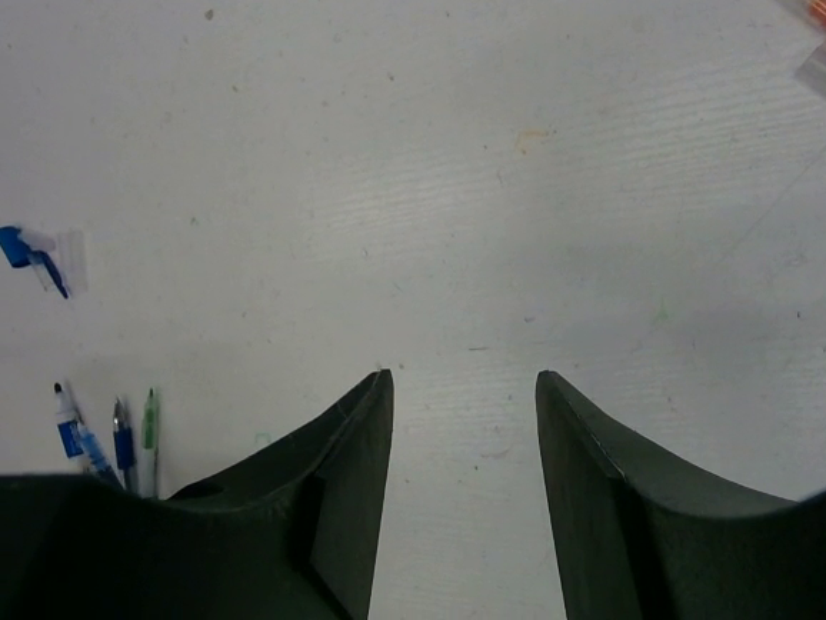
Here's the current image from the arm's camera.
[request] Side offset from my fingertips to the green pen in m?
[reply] Measured sideways from the fingers, the position of the green pen is 0.229 m to the left.
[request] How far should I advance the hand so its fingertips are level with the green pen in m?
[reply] In the pointing direction, the distance still to close between the jaws and the green pen is 0.106 m.
